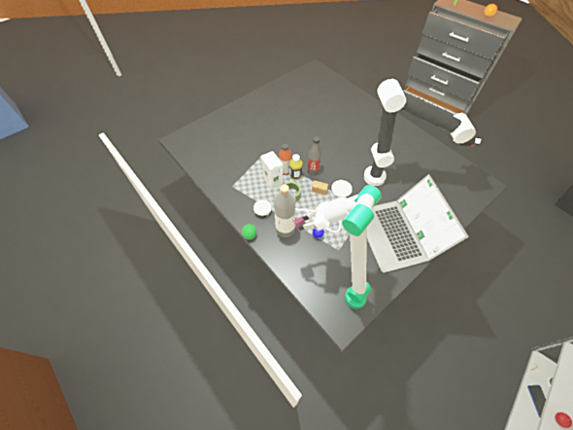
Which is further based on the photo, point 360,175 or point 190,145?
point 190,145

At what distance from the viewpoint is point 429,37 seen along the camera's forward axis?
2.365 m

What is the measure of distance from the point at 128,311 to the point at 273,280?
886 millimetres

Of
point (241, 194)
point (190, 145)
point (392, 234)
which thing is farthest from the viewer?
point (190, 145)

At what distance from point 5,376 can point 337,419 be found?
60.63 inches

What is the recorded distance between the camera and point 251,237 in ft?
4.640

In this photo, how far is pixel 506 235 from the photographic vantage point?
2206mm

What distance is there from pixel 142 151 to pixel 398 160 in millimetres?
2029

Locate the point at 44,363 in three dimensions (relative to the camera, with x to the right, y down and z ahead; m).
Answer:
(-1.295, 0.792, 1.760)

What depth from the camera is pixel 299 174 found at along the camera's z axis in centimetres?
159.3

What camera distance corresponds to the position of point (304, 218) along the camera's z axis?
3.858 ft

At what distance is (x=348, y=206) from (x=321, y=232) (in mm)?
378

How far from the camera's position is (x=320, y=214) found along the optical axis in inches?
43.11

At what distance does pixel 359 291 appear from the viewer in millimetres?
1174

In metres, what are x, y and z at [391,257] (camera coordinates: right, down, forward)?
(0.456, 0.182, 1.385)

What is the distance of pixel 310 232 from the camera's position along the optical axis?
146.8 centimetres

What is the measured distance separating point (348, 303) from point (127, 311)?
55.19 inches

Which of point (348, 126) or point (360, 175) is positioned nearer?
point (360, 175)

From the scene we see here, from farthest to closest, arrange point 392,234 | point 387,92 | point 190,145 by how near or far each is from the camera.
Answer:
point 190,145 → point 392,234 → point 387,92

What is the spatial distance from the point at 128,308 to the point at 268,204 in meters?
1.161

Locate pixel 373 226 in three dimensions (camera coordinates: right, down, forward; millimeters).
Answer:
(399, 51, 1467)

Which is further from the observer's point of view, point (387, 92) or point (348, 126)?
point (348, 126)

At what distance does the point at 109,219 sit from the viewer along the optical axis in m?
2.308
